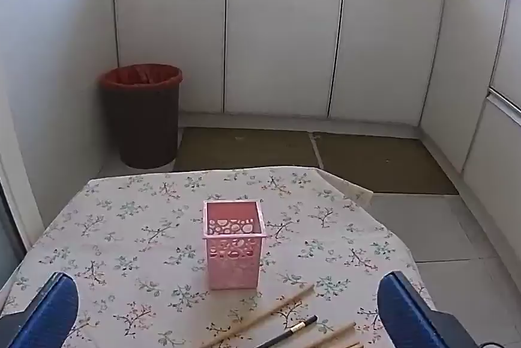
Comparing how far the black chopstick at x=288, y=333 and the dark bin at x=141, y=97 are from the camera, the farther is the dark bin.
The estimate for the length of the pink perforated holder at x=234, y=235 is 121 mm.
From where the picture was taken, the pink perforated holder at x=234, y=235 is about 440 mm away.
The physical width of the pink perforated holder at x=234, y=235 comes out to 70 mm.
